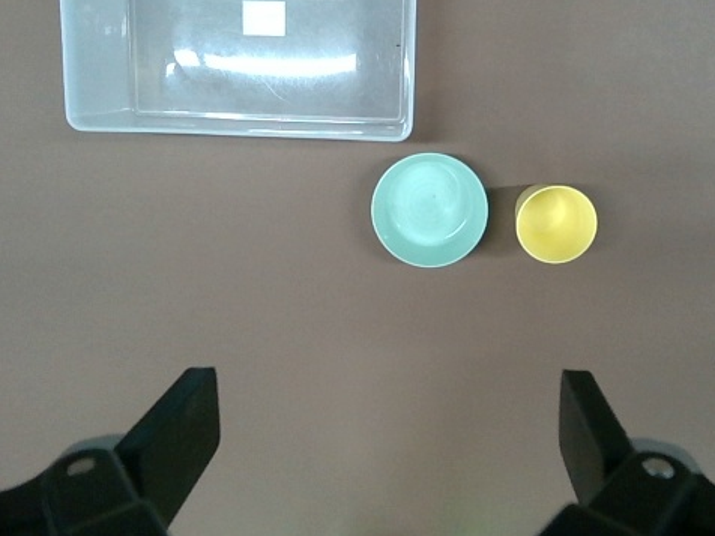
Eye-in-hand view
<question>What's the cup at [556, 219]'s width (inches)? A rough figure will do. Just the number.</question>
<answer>3</answer>
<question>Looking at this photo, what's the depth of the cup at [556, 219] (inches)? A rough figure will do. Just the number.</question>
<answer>23</answer>
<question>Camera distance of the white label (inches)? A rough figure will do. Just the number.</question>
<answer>24</answer>
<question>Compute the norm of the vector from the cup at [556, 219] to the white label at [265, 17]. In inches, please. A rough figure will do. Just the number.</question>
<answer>15</answer>
